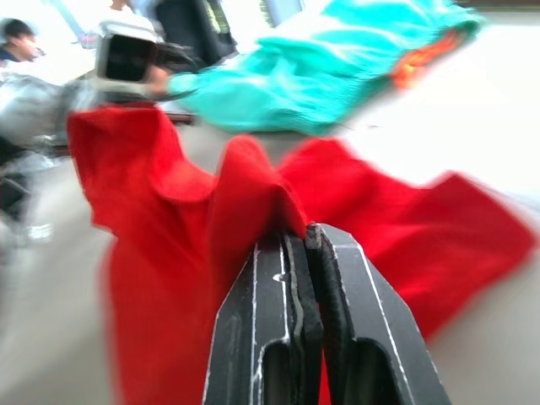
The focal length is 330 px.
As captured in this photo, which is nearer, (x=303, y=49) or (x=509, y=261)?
(x=509, y=261)

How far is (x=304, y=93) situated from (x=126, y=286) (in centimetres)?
29.0

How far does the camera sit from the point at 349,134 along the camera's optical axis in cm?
32.0

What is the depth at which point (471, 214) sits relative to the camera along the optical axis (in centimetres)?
17.8

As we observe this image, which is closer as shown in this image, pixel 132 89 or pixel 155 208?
pixel 155 208

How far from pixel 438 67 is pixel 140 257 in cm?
34.9

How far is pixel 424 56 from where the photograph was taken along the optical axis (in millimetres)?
376

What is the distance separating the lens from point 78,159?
0.199 m

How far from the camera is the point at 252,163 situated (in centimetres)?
9.0

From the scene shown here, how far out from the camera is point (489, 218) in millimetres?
174

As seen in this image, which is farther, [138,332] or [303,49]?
[303,49]

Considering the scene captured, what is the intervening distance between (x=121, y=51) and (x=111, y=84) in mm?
32

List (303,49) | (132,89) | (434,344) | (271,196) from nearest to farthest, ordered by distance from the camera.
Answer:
1. (271,196)
2. (434,344)
3. (132,89)
4. (303,49)

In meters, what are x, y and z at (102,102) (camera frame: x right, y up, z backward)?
(-0.151, 0.088, -0.294)

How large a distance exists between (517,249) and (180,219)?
17.0 cm

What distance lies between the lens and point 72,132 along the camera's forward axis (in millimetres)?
196

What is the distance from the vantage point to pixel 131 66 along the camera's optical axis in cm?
28.1

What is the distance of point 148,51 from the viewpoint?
0.934 feet

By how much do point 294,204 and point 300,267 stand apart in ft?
0.065

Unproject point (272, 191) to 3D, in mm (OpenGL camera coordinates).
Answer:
(0, 2, -84)

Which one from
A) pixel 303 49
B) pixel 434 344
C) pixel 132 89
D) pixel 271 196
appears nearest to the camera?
pixel 271 196

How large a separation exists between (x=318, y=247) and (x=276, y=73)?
37.6 centimetres

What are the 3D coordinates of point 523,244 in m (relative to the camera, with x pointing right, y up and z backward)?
(0.127, -0.022, -0.164)
